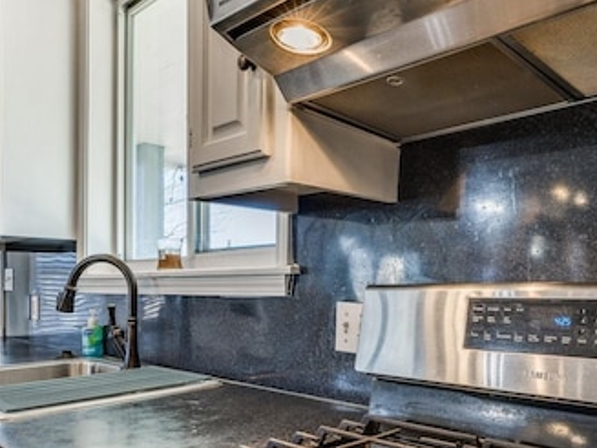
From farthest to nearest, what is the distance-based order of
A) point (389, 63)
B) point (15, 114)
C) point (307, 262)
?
point (15, 114) > point (307, 262) > point (389, 63)

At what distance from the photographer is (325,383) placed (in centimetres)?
128

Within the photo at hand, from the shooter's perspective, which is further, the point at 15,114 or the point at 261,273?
the point at 15,114

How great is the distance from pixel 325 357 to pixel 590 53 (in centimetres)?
81

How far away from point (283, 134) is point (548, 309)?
1.77 ft

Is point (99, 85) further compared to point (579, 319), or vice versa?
point (99, 85)

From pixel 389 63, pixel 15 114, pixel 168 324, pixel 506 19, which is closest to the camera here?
pixel 506 19

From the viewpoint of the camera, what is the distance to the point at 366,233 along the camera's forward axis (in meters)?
1.25

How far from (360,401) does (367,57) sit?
70 centimetres

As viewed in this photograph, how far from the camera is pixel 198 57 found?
1306 mm

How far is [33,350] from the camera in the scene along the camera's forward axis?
2.33 metres

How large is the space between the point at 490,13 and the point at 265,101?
0.47m

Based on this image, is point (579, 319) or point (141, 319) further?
point (141, 319)

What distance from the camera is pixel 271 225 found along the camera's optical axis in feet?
5.38

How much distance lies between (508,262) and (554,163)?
0.18 m

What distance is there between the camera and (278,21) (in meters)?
0.87

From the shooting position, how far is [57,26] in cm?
238

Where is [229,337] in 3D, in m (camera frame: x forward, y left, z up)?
(1.61, 0.19, -0.32)

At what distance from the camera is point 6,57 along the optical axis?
7.35 feet

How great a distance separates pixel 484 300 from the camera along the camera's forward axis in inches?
35.6

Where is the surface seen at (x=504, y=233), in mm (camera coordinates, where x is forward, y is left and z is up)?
(995, -363, -18)

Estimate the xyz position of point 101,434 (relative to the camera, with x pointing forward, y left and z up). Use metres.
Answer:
(1.03, 0.35, -0.38)

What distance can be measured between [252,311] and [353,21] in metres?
0.89
